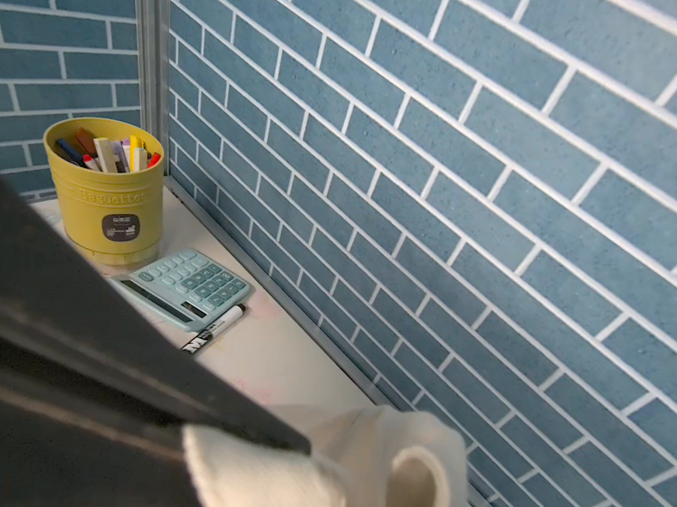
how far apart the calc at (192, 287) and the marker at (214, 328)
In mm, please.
68mm
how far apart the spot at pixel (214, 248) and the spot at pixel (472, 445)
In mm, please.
486mm
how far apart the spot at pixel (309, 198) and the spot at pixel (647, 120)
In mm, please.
375mm
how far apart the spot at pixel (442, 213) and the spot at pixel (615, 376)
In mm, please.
224mm
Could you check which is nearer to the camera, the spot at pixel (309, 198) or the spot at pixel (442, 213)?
The spot at pixel (442, 213)
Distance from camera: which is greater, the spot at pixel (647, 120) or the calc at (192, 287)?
The calc at (192, 287)
